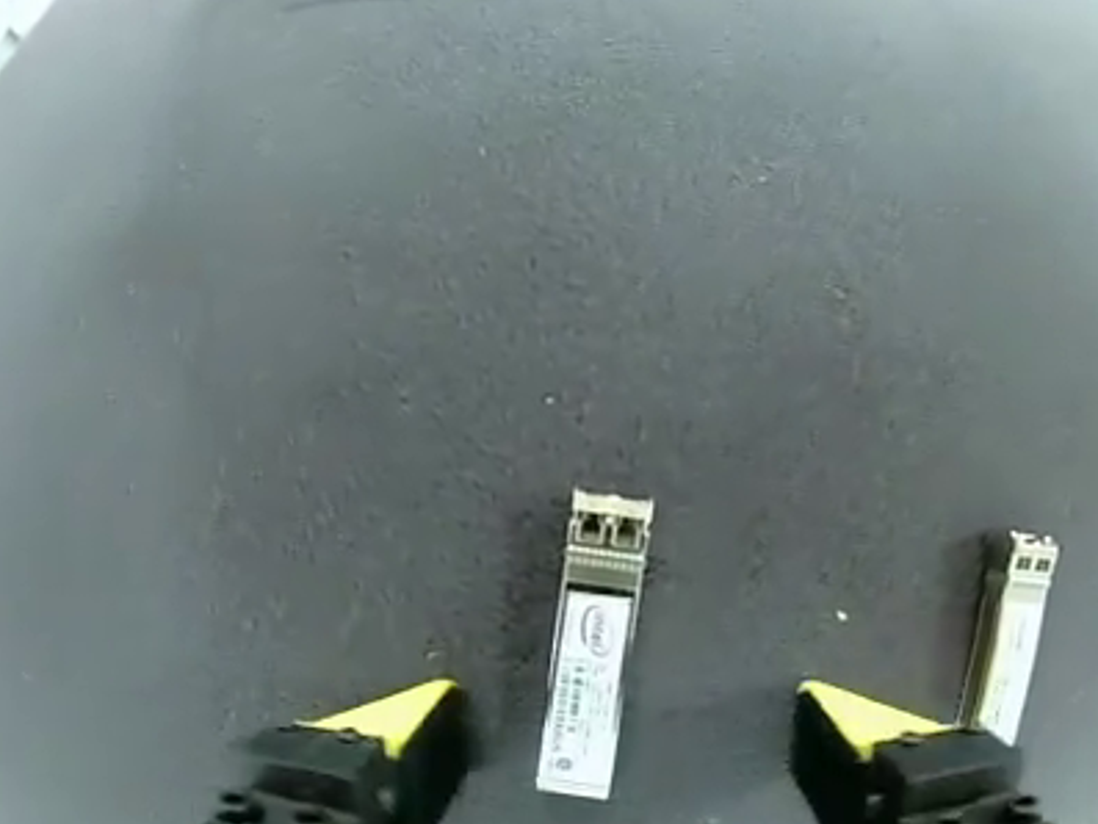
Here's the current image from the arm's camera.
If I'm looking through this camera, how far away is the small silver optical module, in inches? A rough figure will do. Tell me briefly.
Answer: The small silver optical module sits about 4 in away.
